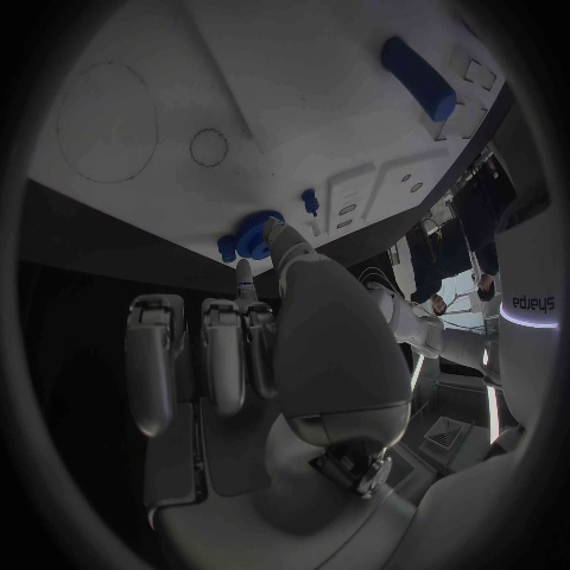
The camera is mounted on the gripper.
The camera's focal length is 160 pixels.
Question: What's the straight distance from point (356, 163) over to the disc at (249, 233)? Reply in plain English.
Answer: The segment joining point (356, 163) and the disc at (249, 233) has a length of 119 mm.

Question: Which is the closer of the two, the disc at (249, 233) or point (346, 219)? Reply in plain English.
Answer: Comparing how far the disc at (249, 233) and point (346, 219) are from the camera, the nearer is the disc at (249, 233).

Question: closest to cam between point (356, 163) and point (372, 234)? Reply in plain English.
Answer: Of point (356, 163) and point (372, 234), the camera is closer to point (356, 163).

Question: Give me the depth of point (279, 192). Reply in plain English.
Answer: The photo places point (279, 192) at a depth of 138 mm.

Question: Which is closer to the camera if you compare point (356, 239) and point (304, 127)? Reply in plain English.
Answer: Comparing point (356, 239) with point (304, 127), the nearer to the camera is point (304, 127).

Question: camera to point (406, 166) distance pls
Reply in plain English.
Answer: The range from the camera to point (406, 166) is 125 mm.

